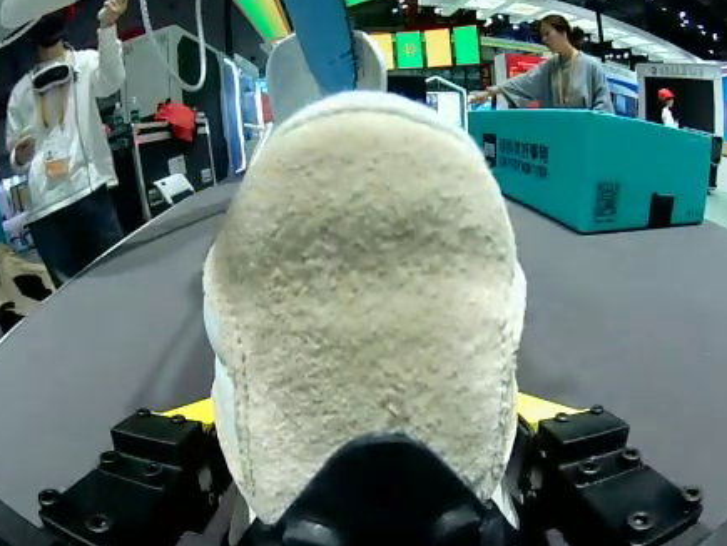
How far into the scene is the spot at pixel <224, 211>, counting from the camera in centimetres?
The spot at pixel <224, 211> sits about 57.7 cm away.
The spot at pixel <478, 4> vs the spot at pixel <216, 60>: is the first one nearer the camera? Reply YES or NO.
NO
Compare the spot at pixel <635, 207> with the spot at pixel <652, 371>: which one is closer to the camera?
The spot at pixel <652, 371>, I think.
How far is the spot at pixel <478, 4> from the spot at pixel <224, 211> in centimetres?
Roughly 853.8 cm.
